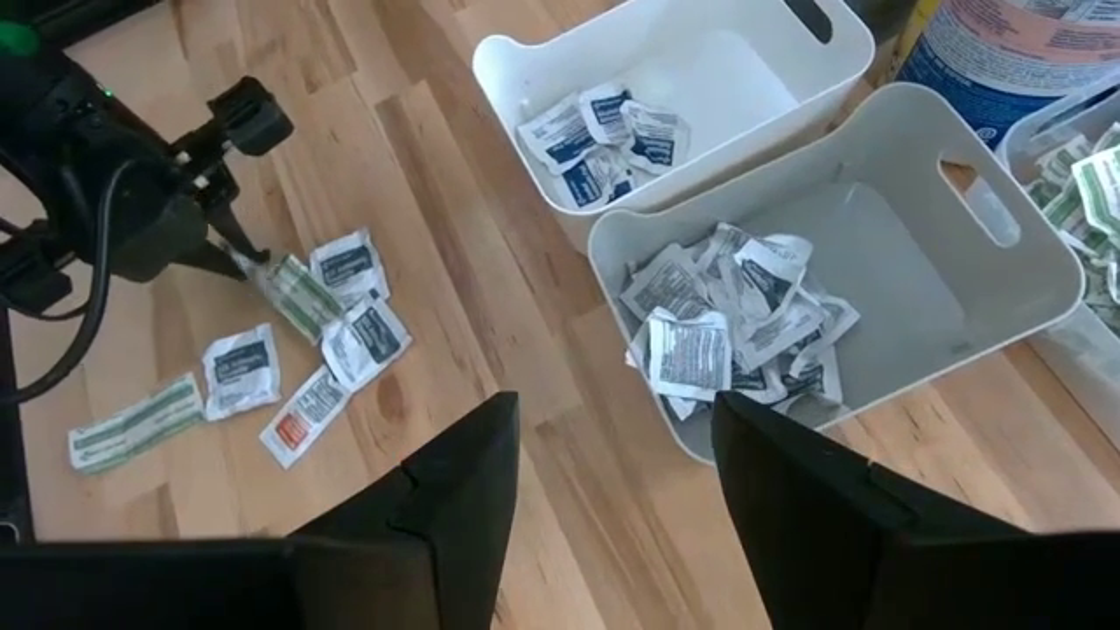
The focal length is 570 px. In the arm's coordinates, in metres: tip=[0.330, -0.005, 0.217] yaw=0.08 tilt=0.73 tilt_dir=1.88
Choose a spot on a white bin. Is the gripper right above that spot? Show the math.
White bin: at (951, 291)
Where the gripper would land: (670, 481)
Offset right in the picture ≈ 0.166 m
Offset up in the picture ≈ 0.102 m
Picture right, in the arm's axes = (cos(yaw), sin(yaw)) = (cos(0.08), sin(0.08)) = (0.997, 0.080)
Picture up, in the arm's axes = (-sin(yaw), cos(yaw)) = (-0.080, 0.997)
Move = offset right × picture right + offset up × picture up = 0.166 × (0.997, 0.080) + 0.102 × (-0.080, 0.997) = (0.157, 0.115) m
Target = tip + move = (0.330, -0.005) + (0.157, 0.115) = (0.487, 0.110) m
Length of the move = √(0.157² + 0.115²) = 0.195 m
Lined up (within 0.02 m)? 0.195 ≥ 0.02, so no
